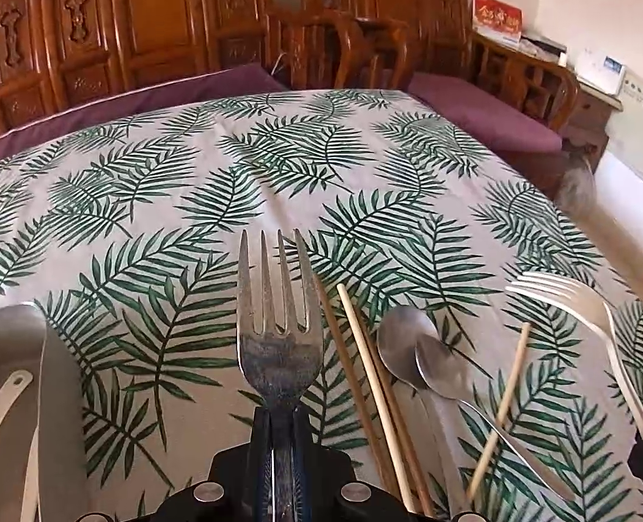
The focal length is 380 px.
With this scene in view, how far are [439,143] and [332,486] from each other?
1.627 feet

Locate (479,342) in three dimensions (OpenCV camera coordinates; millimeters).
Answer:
(113, 53, 245)

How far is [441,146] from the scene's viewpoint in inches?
18.96

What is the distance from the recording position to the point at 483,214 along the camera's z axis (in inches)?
14.44

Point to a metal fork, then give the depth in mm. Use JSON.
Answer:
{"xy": [280, 338], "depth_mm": 113}

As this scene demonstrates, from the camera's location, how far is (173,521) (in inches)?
2.28

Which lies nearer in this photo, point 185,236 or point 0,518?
point 0,518

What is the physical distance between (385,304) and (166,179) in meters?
0.251

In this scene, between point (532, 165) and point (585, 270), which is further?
point (532, 165)

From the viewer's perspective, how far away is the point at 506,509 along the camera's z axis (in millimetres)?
159

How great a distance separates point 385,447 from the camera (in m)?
0.183

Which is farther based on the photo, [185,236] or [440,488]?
[185,236]

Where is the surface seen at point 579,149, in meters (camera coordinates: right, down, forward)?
(1.126, -0.534, 1.312)

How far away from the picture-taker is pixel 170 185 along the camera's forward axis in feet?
1.139

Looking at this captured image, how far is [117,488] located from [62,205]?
0.989 feet

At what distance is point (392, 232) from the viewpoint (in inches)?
12.66

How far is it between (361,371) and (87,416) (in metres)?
0.168

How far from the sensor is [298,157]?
16.03 inches
